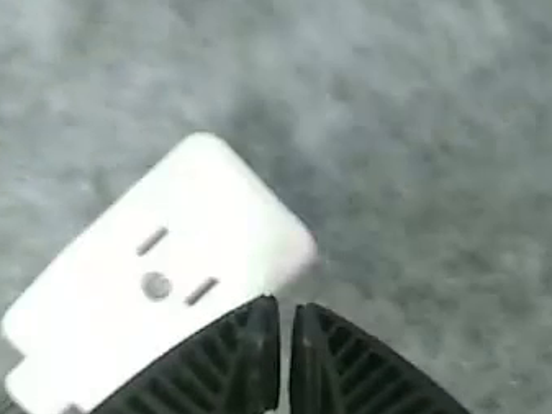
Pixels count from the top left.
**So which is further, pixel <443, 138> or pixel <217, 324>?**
pixel <443, 138>

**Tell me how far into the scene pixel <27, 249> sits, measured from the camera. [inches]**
5.9 inches

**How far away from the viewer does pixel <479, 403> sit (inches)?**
5.9 inches

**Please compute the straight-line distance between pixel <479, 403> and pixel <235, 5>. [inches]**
3.7 inches

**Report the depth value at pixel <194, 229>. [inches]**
5.6 inches

